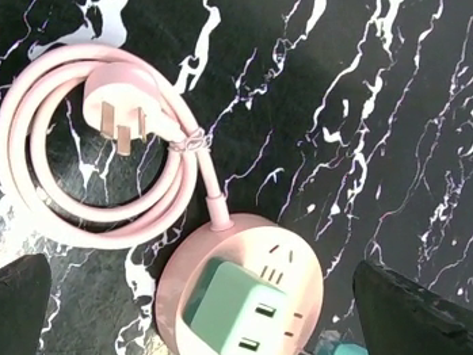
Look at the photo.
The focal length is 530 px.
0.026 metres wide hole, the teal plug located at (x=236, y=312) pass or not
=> No
